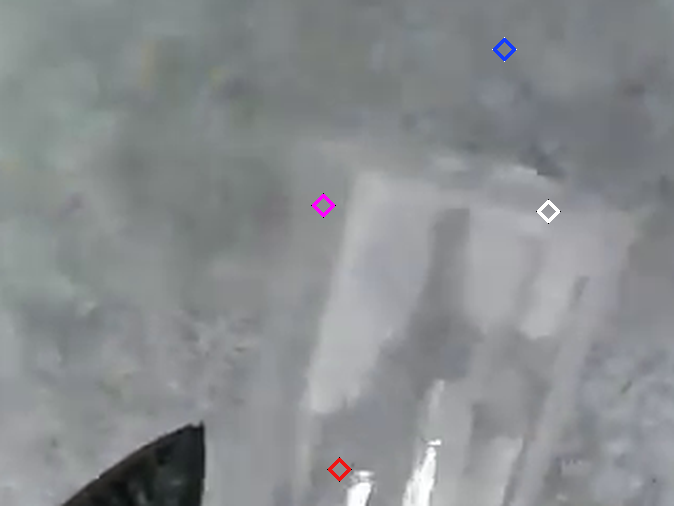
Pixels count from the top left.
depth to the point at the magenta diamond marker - 0.145 m
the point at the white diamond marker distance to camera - 0.144 m
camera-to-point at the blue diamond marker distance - 0.139 m
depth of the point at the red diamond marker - 0.156 m
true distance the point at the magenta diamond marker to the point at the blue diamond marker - 0.035 m
